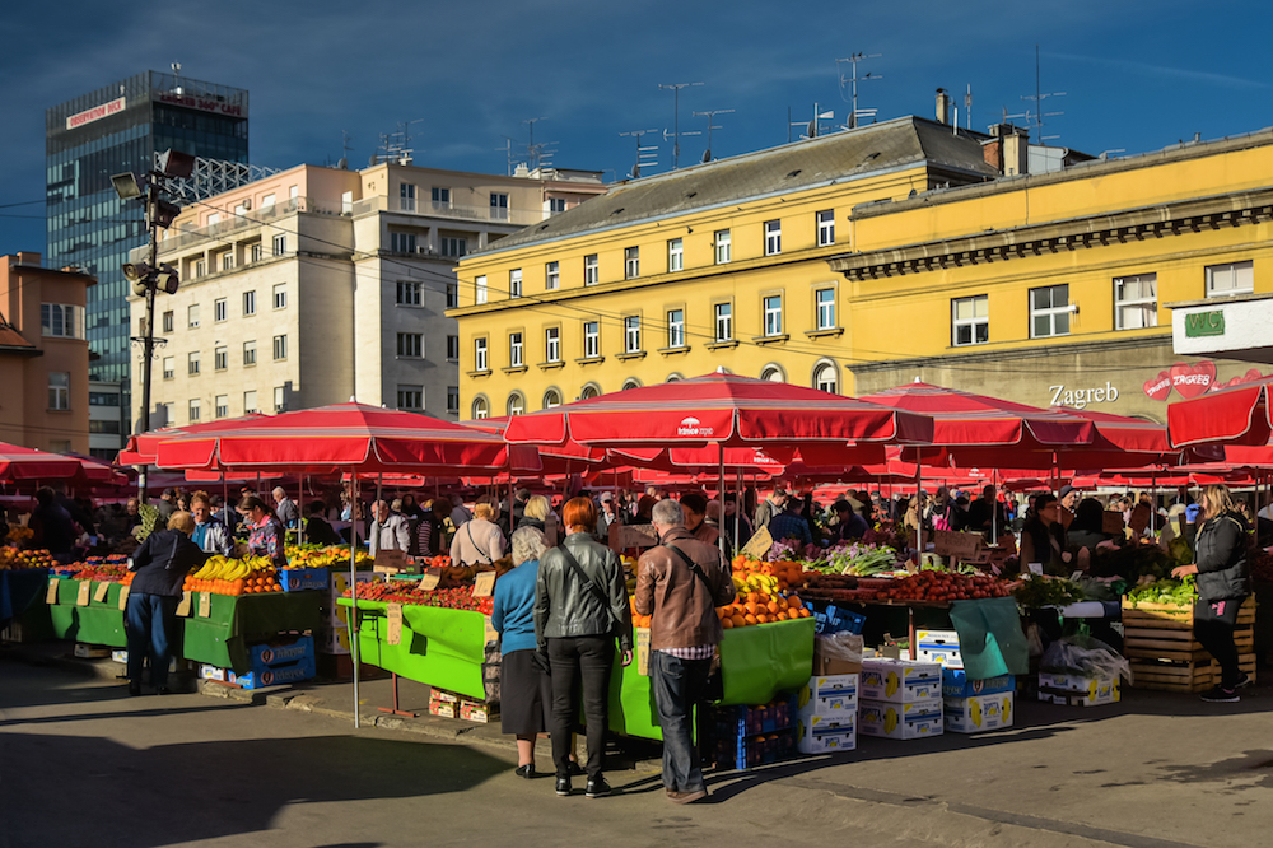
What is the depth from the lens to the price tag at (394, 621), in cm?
1106.2
